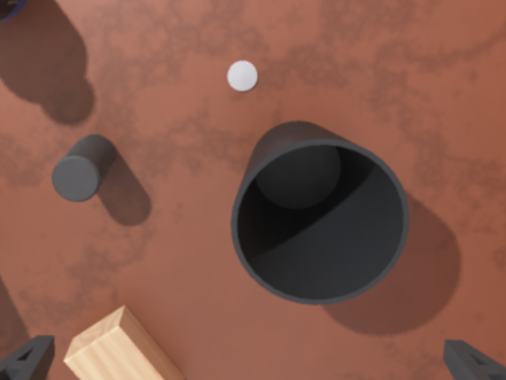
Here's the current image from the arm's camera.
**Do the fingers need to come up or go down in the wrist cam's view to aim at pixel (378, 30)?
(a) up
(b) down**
a

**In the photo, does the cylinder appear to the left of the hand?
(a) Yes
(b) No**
a

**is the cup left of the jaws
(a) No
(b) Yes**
a

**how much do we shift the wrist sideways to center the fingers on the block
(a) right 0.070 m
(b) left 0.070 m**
b

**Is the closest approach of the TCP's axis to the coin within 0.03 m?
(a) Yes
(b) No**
b

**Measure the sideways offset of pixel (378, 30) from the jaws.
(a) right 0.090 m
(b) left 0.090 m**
a

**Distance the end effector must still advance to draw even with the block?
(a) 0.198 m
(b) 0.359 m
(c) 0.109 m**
a

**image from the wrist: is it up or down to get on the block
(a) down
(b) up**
a

